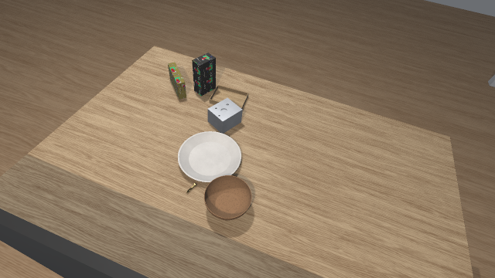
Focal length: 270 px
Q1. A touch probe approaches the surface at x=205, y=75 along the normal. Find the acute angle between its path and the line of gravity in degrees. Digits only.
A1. 90

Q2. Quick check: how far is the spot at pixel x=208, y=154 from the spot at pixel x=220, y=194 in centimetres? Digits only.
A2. 15.7

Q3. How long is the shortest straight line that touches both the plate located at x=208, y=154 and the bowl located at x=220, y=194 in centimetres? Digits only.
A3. 1.3

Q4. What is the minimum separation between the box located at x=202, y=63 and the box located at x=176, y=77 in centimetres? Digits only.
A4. 4.1

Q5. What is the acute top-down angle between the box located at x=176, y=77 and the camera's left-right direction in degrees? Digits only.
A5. 65

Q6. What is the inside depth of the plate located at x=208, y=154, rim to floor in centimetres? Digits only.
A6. 1.7

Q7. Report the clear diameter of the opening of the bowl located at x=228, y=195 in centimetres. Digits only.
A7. 13.1

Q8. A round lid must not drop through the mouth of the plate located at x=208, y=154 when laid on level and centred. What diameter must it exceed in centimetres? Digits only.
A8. 19.6

